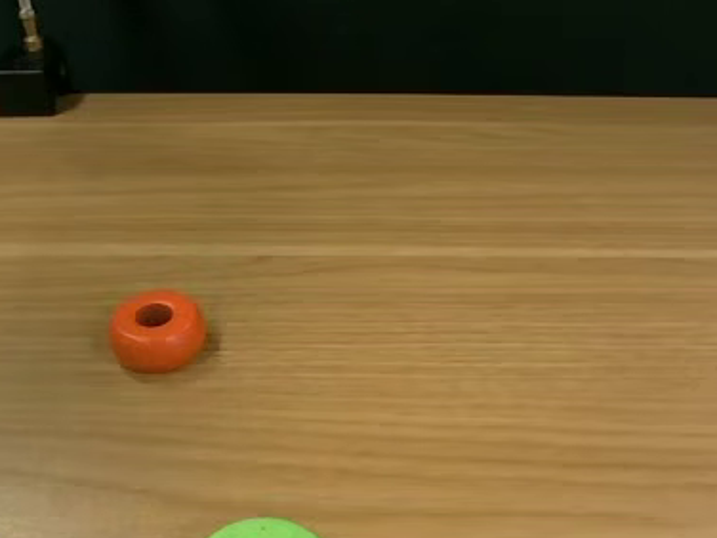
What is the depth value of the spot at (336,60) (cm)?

Depth: 70.2 cm.

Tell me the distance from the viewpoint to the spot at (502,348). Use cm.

About 34.8 cm.

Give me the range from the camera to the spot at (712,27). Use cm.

The spot at (712,27) sits about 67.8 cm away.

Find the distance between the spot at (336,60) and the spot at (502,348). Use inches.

That's roughly 17.0 in.

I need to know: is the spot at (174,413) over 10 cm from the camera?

yes

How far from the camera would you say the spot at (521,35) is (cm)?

68.6 cm or so.

